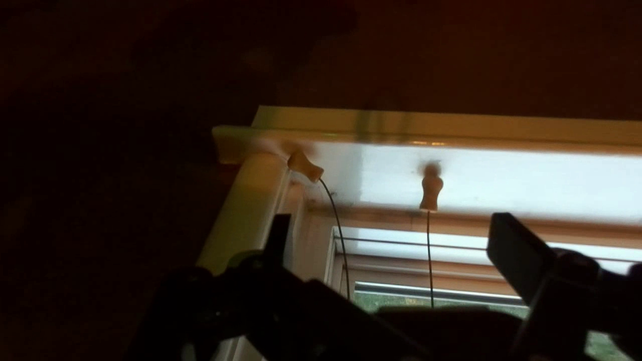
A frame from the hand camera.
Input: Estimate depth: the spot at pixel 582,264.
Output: about 0.114 m
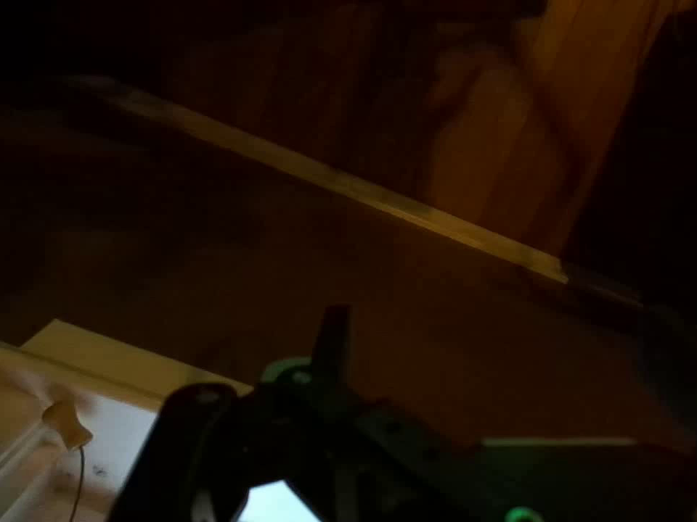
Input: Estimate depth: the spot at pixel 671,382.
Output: about 0.134 m
